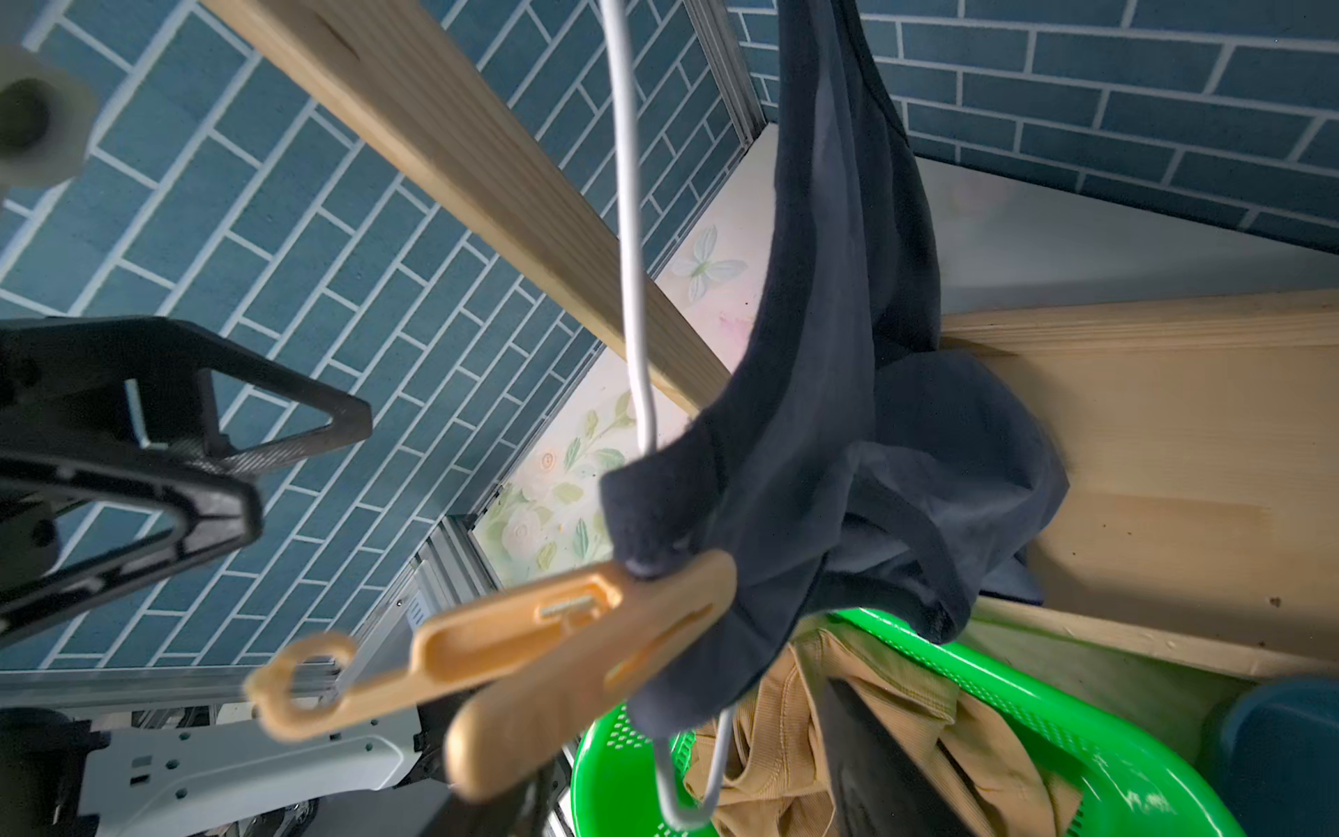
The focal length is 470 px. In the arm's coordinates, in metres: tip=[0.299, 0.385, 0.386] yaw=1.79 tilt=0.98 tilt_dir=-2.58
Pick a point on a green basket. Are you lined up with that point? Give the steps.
Green basket: at (1146, 794)
Where the gripper would land if lowered straight down: (678, 703)
Gap right in the picture ≈ 0.146 m
Gap up in the picture ≈ -0.054 m
Picture right, in the arm's axes = (cos(yaw), sin(yaw)) = (cos(1.79), sin(1.79)) = (-0.217, 0.976)
Picture up, in the arm's axes = (-sin(yaw), cos(yaw)) = (-0.976, -0.217)
Move = gap right · picture right + gap up · picture up = 0.146 · (-0.217, 0.976) + (-0.054) · (-0.976, -0.217) = (0.021, 0.154) m
Goal = tip + move = (0.299, 0.385) + (0.021, 0.154) = (0.320, 0.539) m
Length of the move = √(0.021² + 0.154²) = 0.155 m
Lined up (within 0.02 m)? 0.155 ≥ 0.02, so no
